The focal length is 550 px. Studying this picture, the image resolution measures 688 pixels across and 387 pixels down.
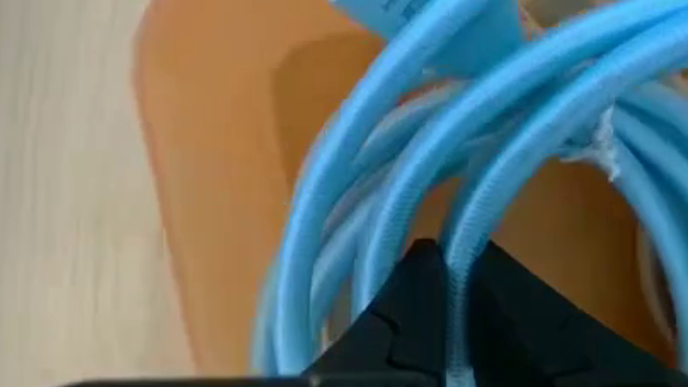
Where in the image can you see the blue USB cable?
(600, 140)

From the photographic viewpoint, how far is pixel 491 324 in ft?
0.26

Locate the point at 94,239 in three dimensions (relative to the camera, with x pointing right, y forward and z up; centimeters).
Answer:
(-6.9, 16.3, -1.3)

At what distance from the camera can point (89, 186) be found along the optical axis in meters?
0.16

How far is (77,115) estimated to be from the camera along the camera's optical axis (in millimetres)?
154

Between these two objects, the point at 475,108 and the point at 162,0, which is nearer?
the point at 475,108

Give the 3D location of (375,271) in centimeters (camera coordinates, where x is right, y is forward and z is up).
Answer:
(0.6, 10.0, -1.4)

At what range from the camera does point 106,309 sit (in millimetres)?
168

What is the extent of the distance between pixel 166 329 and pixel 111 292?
0.02 m

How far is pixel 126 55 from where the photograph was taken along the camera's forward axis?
15.1 cm

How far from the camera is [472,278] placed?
0.09m

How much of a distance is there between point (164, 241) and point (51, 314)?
39 millimetres

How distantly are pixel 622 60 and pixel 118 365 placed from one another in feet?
0.52

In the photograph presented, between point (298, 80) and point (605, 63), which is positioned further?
point (298, 80)

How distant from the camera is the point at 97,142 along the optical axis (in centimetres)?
15.6

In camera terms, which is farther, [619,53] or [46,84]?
[46,84]

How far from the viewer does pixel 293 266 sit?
0.11 metres

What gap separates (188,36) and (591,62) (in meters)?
0.10
